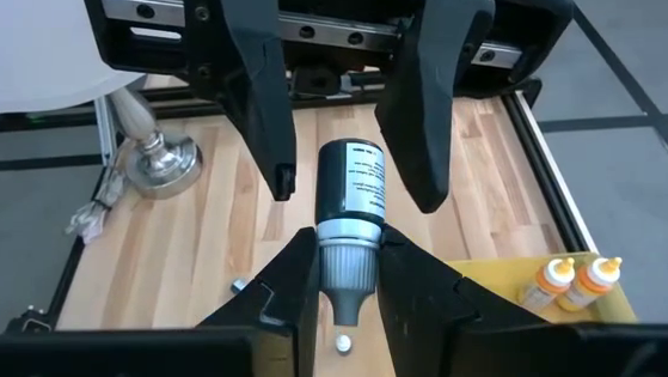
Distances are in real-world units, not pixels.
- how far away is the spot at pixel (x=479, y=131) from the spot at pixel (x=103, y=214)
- 65.3 cm
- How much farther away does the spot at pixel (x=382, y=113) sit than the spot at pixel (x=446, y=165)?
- 4.8 cm
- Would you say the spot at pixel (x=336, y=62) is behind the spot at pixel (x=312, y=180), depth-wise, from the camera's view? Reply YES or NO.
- NO
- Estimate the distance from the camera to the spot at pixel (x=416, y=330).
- 8.2 cm
